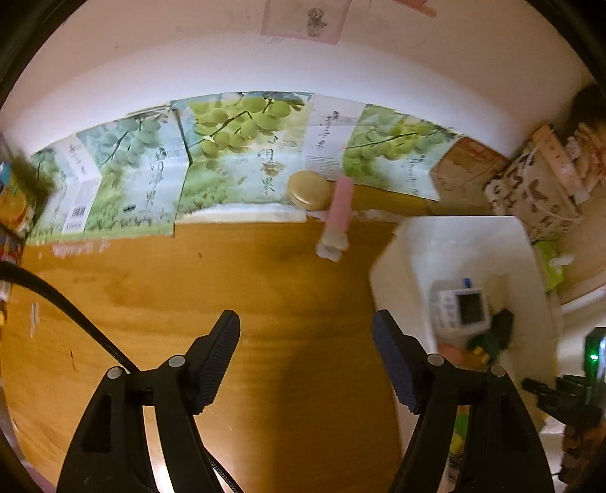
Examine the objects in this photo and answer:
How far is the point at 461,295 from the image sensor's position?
0.222m

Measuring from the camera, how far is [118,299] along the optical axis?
7.44 inches

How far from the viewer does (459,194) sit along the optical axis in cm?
32.7

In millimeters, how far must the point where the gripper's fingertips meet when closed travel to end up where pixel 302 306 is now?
92

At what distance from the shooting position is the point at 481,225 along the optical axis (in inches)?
8.38

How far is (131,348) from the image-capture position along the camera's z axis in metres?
0.173

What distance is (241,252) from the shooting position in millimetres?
233

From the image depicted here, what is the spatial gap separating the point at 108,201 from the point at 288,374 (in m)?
0.311

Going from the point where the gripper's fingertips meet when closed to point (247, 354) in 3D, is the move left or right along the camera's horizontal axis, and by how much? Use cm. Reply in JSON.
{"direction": "left", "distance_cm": 5.0}

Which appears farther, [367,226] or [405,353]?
[367,226]

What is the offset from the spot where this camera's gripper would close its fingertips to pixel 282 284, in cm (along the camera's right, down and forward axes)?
(-2.0, -0.4, 9.6)

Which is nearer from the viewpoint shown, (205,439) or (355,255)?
(205,439)

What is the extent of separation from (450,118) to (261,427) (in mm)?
408

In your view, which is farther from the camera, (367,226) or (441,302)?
(367,226)

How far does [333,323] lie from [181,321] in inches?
5.81

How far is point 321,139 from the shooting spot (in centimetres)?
26.6

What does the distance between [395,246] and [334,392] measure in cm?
14.4

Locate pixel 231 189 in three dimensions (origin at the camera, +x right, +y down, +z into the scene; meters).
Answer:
(-0.085, -0.077, 0.261)

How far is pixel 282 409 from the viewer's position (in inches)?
7.03

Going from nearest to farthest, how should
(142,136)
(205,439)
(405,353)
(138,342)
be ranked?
(405,353) → (205,439) → (138,342) → (142,136)

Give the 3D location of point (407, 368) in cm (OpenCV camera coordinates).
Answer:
(3.7, 4.1, 7.0)

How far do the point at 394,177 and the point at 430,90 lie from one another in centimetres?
14.4

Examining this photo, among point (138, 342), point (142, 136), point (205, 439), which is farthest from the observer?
point (142, 136)

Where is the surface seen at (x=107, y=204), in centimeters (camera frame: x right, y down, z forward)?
(-26.4, -6.5, 22.6)

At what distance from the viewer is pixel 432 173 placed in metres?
0.328

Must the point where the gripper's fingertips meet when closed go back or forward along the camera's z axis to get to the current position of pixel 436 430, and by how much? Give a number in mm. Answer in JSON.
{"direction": "back", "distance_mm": 90}

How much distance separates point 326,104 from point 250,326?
0.241m
